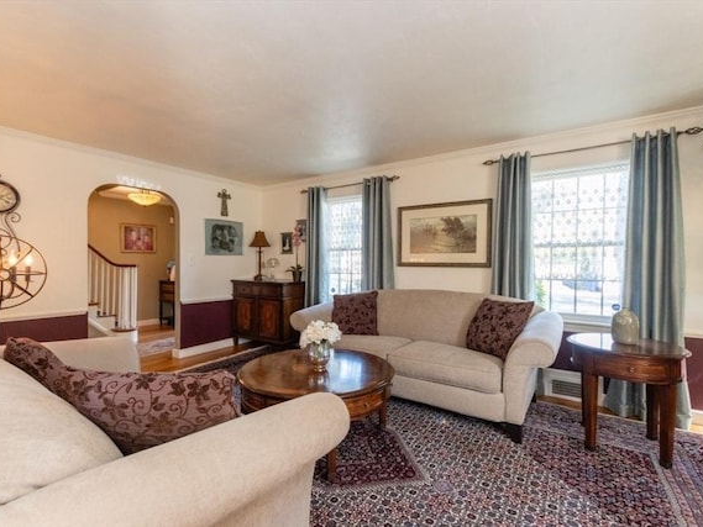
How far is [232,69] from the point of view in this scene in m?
2.10

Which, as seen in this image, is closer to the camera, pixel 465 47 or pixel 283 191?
pixel 465 47

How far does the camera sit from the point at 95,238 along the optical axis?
243 inches

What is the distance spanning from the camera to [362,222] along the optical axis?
4.37 meters

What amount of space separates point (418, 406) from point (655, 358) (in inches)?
64.7

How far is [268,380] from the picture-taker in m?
2.13

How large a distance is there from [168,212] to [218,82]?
5838mm

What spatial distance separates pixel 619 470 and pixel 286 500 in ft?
6.73

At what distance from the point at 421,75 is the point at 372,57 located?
384 millimetres

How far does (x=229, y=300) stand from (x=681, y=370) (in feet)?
15.5

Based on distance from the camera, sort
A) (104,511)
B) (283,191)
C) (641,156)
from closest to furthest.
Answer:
(104,511), (641,156), (283,191)

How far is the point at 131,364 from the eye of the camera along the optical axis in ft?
6.87

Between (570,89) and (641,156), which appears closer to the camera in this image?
(570,89)

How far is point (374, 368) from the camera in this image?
2436mm

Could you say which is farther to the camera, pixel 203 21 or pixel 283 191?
pixel 283 191

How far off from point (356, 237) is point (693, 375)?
3387 millimetres

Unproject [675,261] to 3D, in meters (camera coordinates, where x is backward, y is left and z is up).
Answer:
(-2.75, -2.46, 0.02)

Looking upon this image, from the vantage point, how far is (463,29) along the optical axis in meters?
1.77

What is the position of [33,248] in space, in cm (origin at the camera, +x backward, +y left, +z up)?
(-316, 291, 13)

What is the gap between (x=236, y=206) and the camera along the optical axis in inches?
201

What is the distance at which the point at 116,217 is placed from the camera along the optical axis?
6470mm

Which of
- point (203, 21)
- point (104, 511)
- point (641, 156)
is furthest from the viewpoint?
point (641, 156)

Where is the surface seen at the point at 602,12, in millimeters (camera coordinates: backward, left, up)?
(-1678, -1169, 1171)
